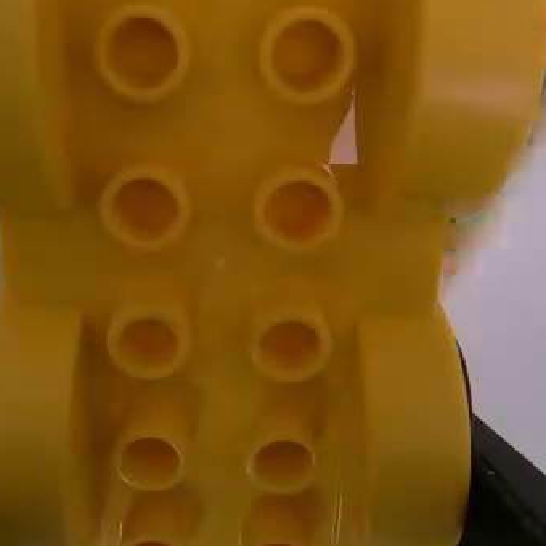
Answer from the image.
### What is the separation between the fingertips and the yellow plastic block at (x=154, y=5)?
0.064m

